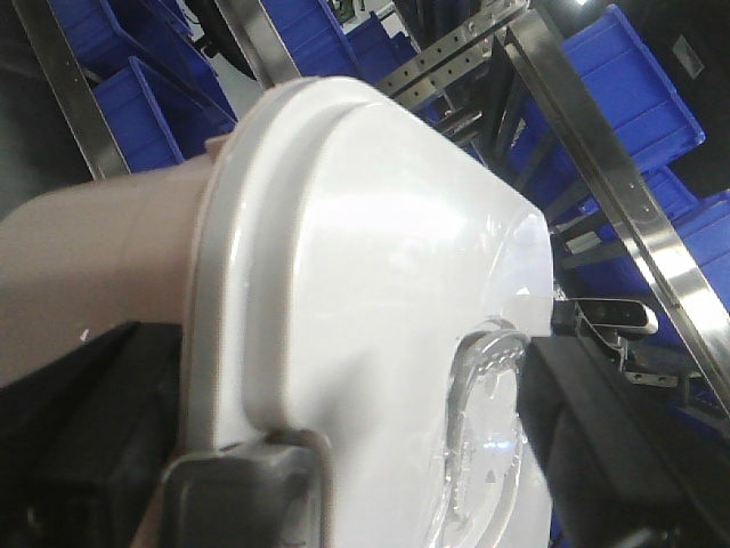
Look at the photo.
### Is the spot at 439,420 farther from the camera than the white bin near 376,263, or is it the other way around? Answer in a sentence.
Measured from the camera, the farther of the spot at 439,420 and the white bin near 376,263 is the spot at 439,420.

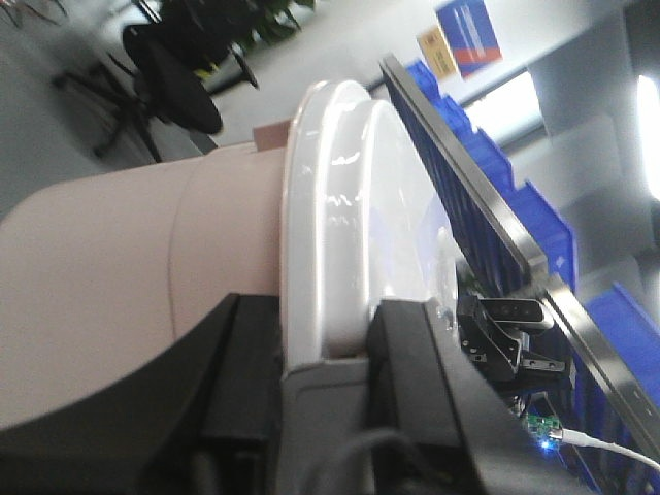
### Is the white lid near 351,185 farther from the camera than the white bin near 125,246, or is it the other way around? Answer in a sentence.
Measured from the camera, the farther of the white lid near 351,185 and the white bin near 125,246 is the white bin.

